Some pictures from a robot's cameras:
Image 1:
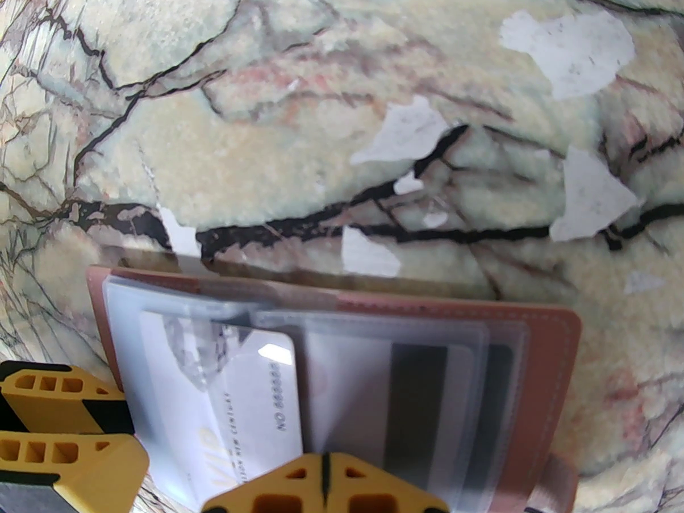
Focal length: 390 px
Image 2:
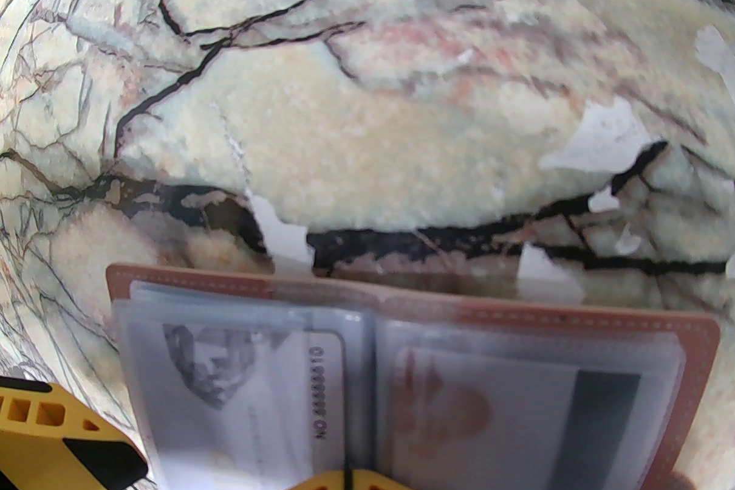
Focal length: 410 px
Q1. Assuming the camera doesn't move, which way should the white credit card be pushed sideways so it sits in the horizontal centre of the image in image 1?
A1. right

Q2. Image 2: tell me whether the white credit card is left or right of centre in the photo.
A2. left

